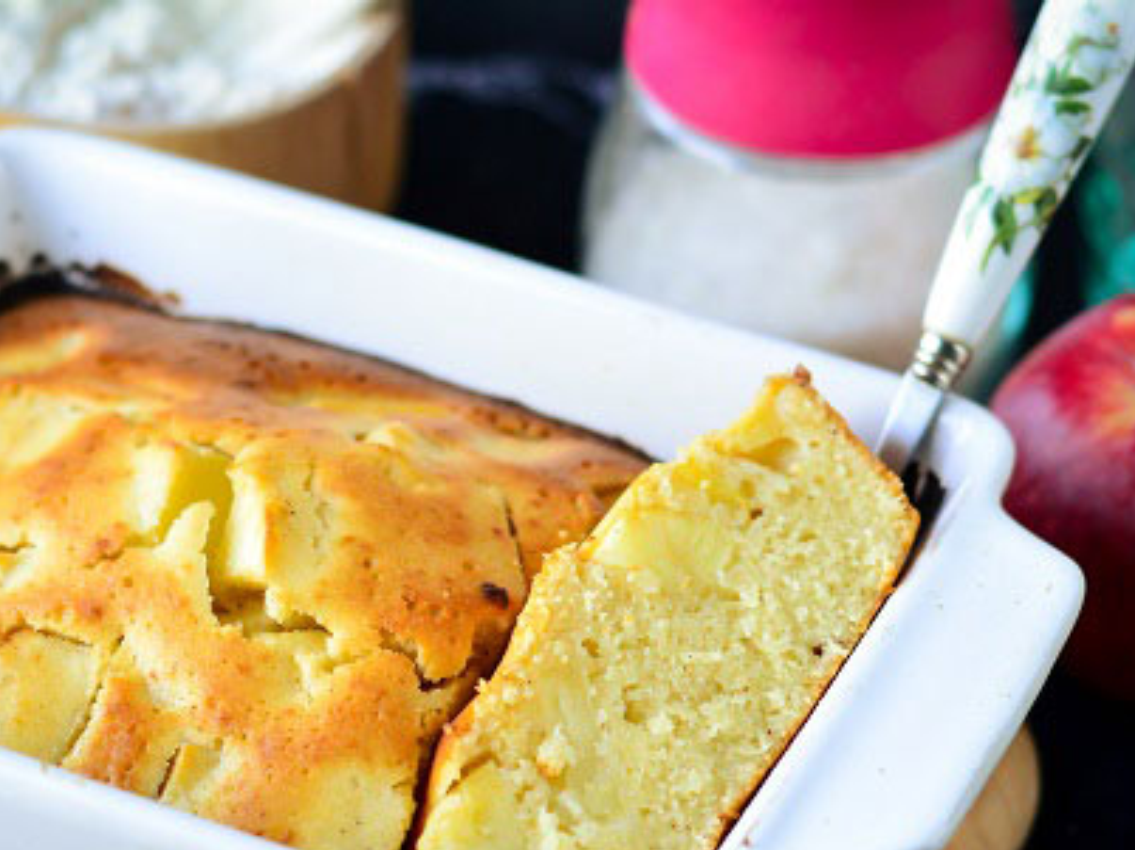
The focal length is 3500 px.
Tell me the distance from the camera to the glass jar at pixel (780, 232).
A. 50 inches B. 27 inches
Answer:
B
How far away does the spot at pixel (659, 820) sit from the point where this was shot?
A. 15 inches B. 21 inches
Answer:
B
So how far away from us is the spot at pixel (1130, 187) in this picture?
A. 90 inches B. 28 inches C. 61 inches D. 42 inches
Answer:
B
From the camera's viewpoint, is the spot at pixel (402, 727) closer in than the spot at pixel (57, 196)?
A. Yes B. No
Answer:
A
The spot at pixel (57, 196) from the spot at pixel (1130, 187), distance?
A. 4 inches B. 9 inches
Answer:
B
